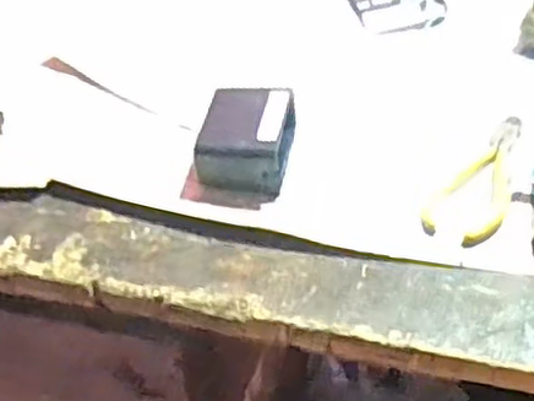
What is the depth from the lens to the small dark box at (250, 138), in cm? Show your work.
Edge pixels: (245, 88), (246, 200)
Physical size across the view ≈ 5.6 cm
Size in the image = √((246 − 245)² + (200 − 88)²) = 112 px
Focal length ≈ 780 px
Distance from the camera = focal length × physical size / size in the image = 780 × 5.6 / 112 = 39.0 cm
